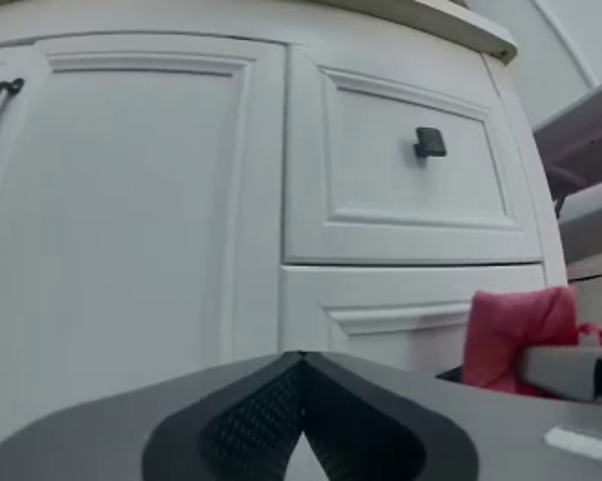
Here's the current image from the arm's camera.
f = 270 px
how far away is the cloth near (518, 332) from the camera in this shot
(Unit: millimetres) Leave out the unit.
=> 147
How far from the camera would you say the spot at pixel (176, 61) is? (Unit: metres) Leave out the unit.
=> 0.213
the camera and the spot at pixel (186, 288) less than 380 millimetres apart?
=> Yes.
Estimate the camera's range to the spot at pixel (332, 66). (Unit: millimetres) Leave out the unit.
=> 243
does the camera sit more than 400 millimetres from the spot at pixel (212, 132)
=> No.
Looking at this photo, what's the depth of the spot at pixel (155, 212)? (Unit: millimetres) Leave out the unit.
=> 188
